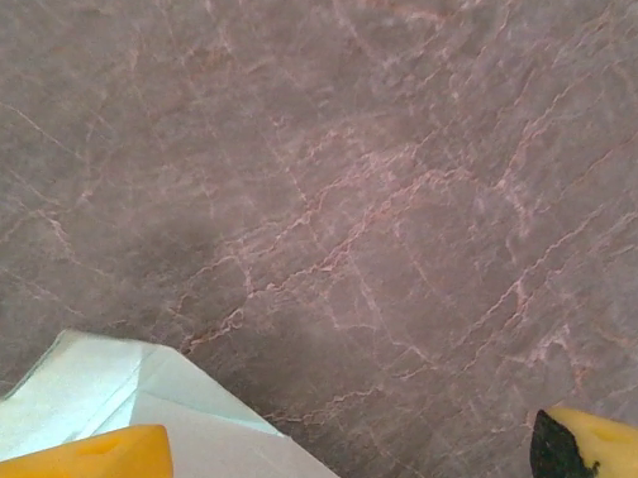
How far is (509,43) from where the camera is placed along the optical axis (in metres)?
0.212

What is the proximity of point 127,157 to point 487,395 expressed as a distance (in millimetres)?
167

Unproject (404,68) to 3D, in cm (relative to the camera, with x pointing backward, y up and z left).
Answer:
(-19.8, 6.8, -3.4)

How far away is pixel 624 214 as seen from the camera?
22.8cm

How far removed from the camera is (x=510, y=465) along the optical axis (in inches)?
8.11

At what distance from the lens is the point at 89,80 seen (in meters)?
0.166

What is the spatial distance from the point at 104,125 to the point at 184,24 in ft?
0.146

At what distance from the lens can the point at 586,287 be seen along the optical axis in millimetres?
220

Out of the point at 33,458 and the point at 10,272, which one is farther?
the point at 10,272

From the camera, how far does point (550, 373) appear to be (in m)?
0.213

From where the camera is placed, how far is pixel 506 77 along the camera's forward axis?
0.212 meters

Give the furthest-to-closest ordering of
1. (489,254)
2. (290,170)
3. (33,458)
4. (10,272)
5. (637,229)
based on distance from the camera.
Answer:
(637,229)
(489,254)
(290,170)
(10,272)
(33,458)

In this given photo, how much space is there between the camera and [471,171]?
20.5 cm

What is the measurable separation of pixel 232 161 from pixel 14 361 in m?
0.094

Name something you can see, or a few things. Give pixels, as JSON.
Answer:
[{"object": "card", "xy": [236, 464]}]

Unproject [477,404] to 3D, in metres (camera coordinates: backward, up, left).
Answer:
(-0.202, -0.069, -0.066)

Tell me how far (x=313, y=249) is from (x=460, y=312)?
68mm

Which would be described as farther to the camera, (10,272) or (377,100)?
(377,100)
